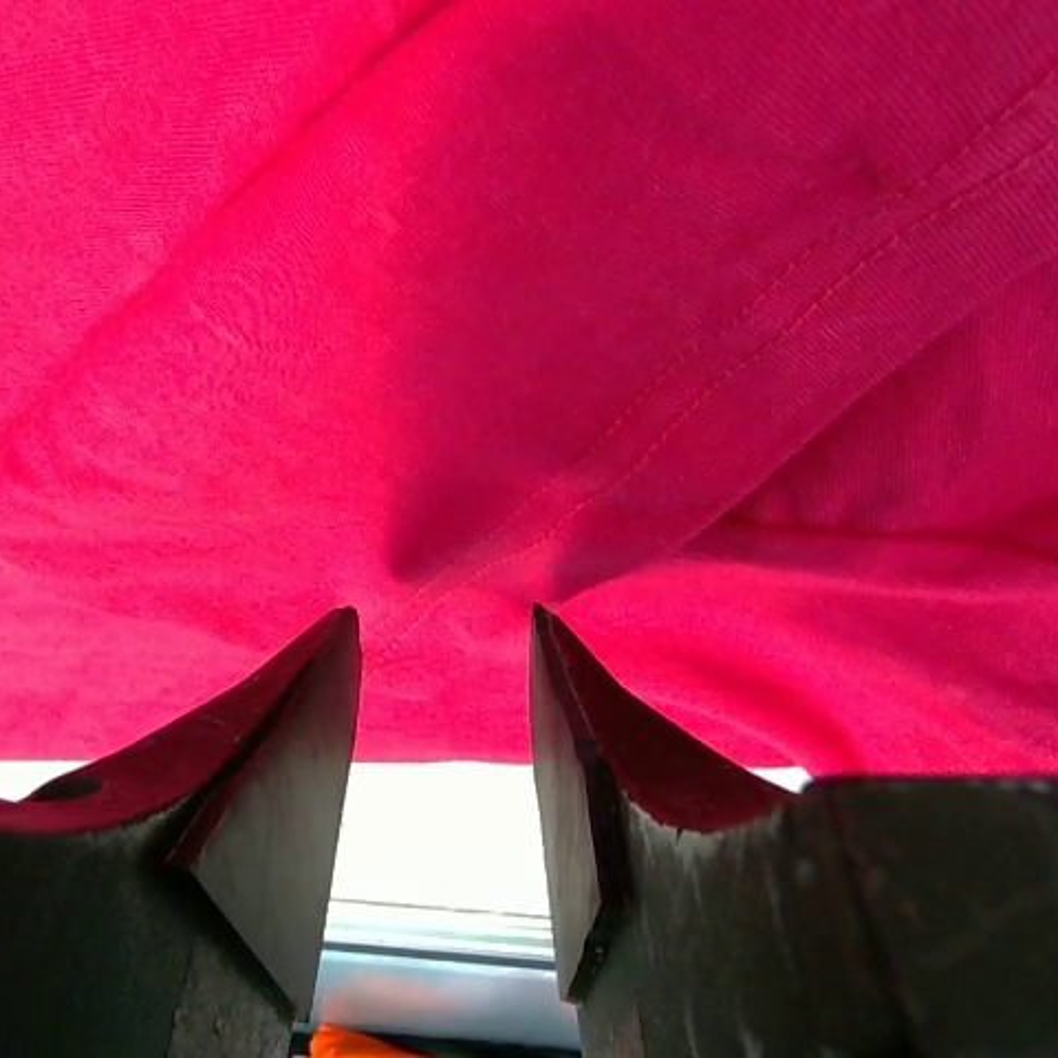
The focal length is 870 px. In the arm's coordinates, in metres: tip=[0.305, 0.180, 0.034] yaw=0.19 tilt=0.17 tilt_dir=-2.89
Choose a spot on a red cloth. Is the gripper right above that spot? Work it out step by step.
Red cloth: pixel (408, 265)
Going straight down, the gripper lands at: (452, 583)
Gap right in the image ≈ -0.003 m
Gap up in the image ≈ 0.067 m
Image right, in the arm's axes = (cos(yaw), sin(yaw)) = (cos(0.19), sin(0.19)) = (0.982, 0.189)
Image up, in the arm's axes = (-sin(yaw), cos(yaw)) = (-0.189, 0.982)
Move = gap right · image right + gap up · image up = -0.003 · (0.982, 0.189) + 0.067 · (-0.189, 0.982) = (-0.016, 0.065) m
Target = tip + move = (0.305, 0.180) + (-0.016, 0.065) = (0.289, 0.245) m
Distance to move = √((-0.016)² + 0.065²) = 0.067 m
Lined up (within 0.02 m)? 0.067 ≥ 0.02, so no
